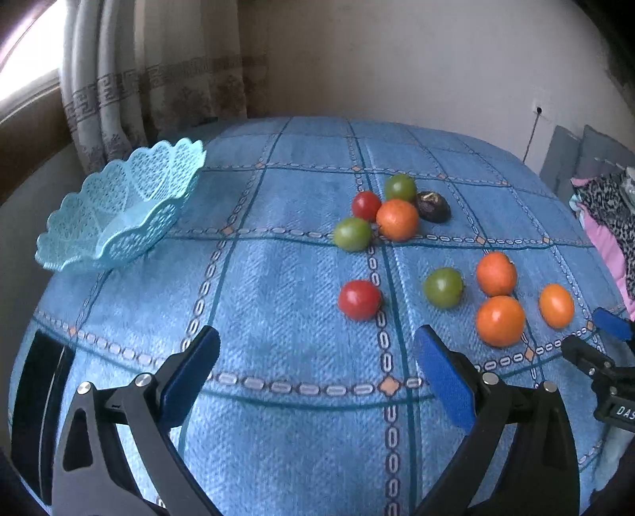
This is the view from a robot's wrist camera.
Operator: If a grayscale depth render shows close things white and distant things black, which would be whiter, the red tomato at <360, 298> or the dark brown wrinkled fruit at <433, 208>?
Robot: the red tomato
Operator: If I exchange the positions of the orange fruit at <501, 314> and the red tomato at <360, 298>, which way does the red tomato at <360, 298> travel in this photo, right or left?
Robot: right
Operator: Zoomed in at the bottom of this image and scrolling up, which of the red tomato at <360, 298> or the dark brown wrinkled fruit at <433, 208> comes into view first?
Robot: the red tomato
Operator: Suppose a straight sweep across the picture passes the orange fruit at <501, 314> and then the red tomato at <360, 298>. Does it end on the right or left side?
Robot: left
